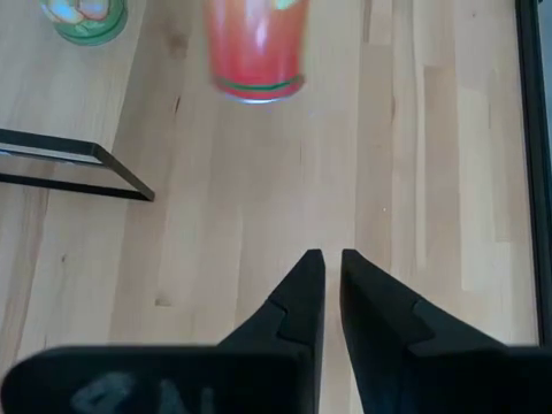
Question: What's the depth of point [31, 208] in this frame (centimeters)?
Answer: Approximately 45.4 cm.

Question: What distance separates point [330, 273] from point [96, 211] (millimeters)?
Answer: Just about 296 mm.

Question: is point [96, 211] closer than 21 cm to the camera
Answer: no

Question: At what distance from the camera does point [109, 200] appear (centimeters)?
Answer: Estimated at 46.1 cm.

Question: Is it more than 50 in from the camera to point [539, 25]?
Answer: no

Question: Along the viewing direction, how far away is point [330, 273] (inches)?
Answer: It's about 18.2 in away.

